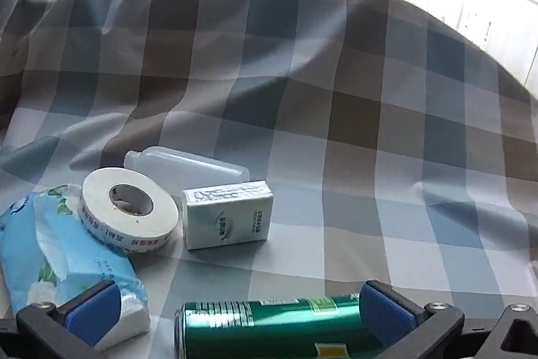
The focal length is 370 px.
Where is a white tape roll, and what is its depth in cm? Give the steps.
Location: (124, 211)
Edge pixels: (81, 194), (175, 227)
Apparent span = √((175 - 81)² + (227 - 194)²) = 100 px
Actual span ≈ 8.5 cm
Depth = focal length × actual span / apparent span = 370 × 8.5 / 100 = 31.4 cm
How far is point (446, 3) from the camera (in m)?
0.64
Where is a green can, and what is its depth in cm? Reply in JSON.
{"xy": [298, 339], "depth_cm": 21.2}
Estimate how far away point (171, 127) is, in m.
0.41
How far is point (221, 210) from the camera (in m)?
0.30
